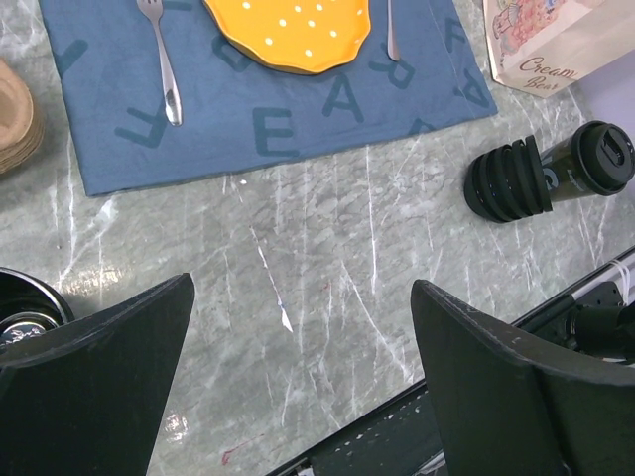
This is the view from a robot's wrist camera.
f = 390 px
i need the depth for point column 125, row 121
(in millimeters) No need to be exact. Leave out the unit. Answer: 340
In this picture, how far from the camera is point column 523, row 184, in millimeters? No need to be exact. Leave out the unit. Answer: 411
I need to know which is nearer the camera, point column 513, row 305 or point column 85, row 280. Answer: point column 85, row 280
